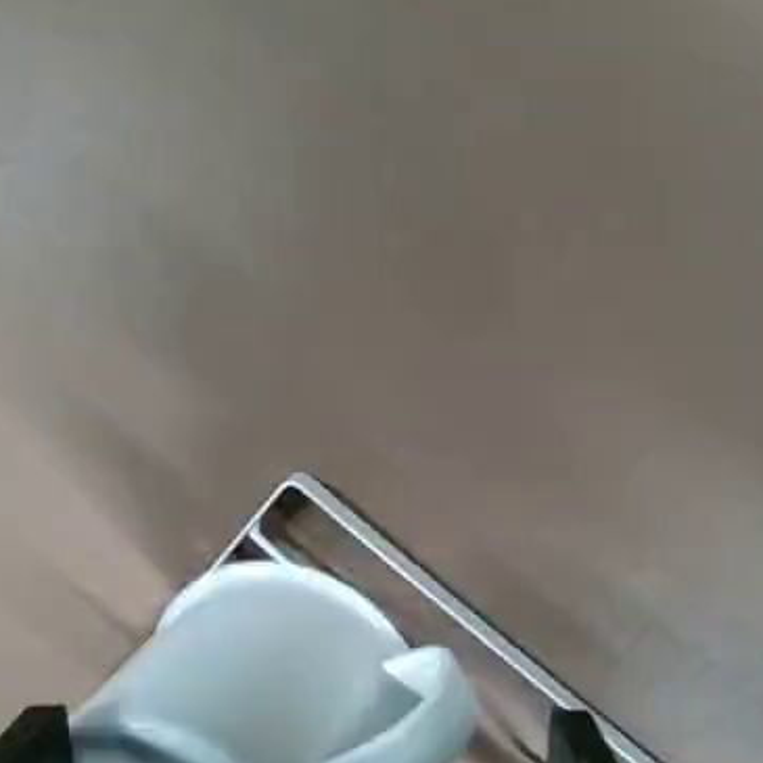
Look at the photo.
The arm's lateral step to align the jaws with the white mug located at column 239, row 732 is 1.3 centimeters left.
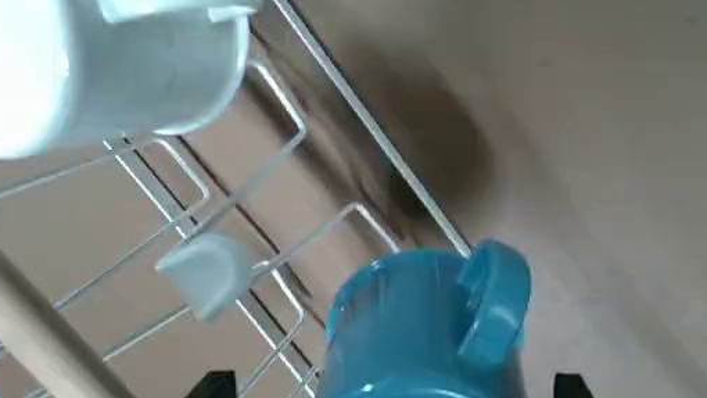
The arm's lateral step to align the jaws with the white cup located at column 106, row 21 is 6.8 centimeters left.
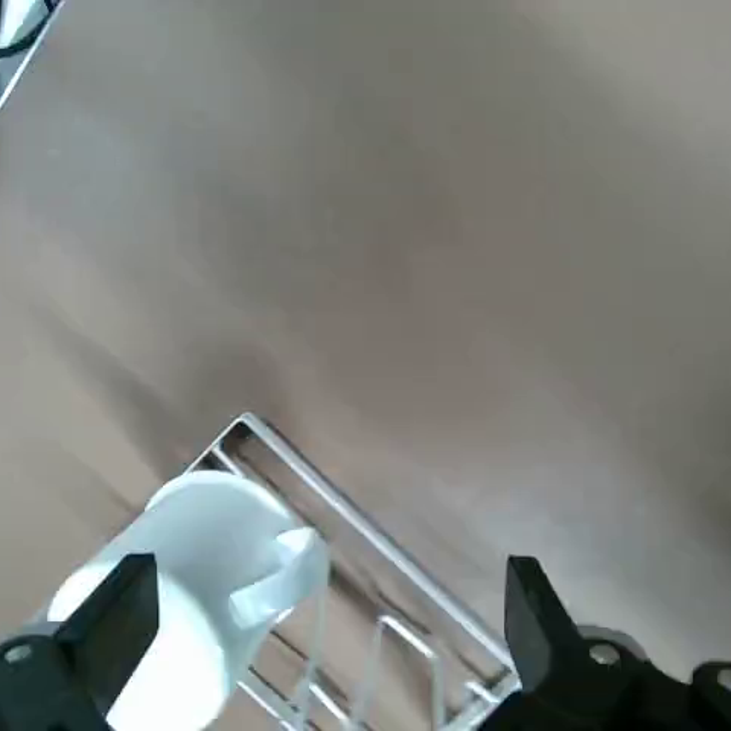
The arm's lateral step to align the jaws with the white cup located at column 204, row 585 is 4.4 centimeters left.
